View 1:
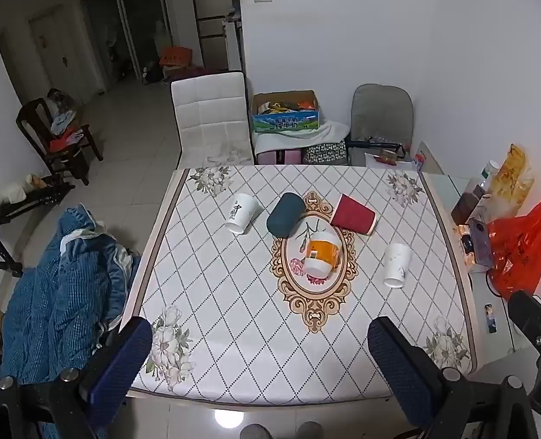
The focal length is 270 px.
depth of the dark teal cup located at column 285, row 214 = 661 millimeters.
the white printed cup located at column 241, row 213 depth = 670 millimeters.
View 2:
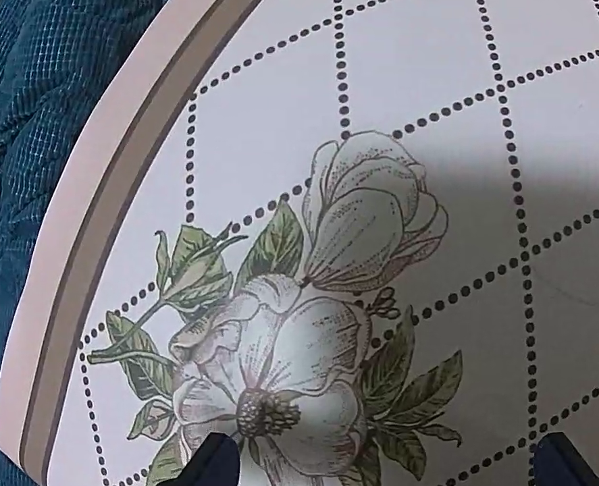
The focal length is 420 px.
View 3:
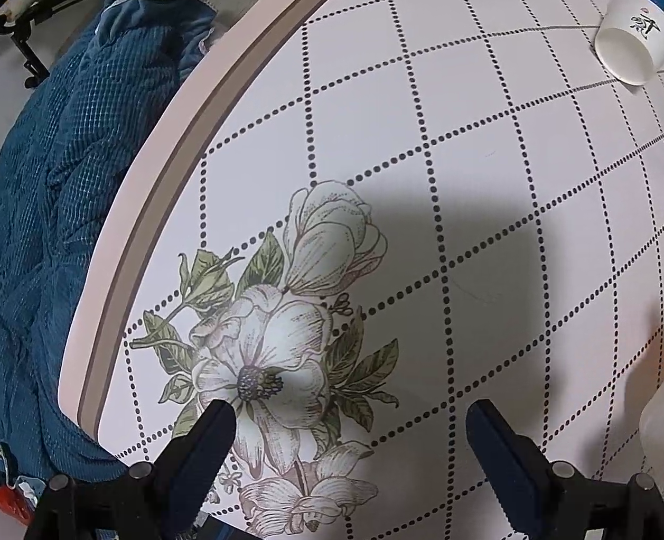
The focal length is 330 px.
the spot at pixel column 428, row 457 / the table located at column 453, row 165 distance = 150 millimeters.
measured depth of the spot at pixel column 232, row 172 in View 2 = 147 millimeters.
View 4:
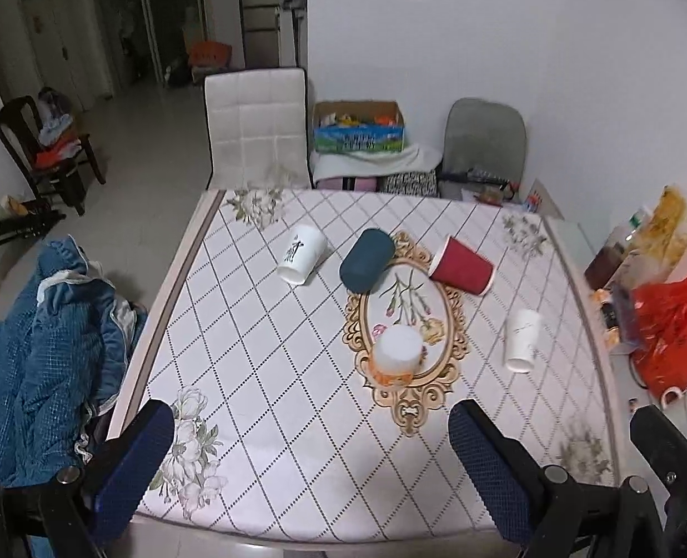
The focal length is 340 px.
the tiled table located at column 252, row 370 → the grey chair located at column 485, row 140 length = 1370 millimeters.
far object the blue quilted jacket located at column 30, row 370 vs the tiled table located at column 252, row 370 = The blue quilted jacket.
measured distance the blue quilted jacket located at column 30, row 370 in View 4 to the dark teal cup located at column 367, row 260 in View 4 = 968 millimeters.
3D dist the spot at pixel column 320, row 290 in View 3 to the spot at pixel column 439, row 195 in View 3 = 74 millimeters.
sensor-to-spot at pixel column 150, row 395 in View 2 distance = 143 millimeters.
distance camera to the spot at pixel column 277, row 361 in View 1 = 483 millimeters.
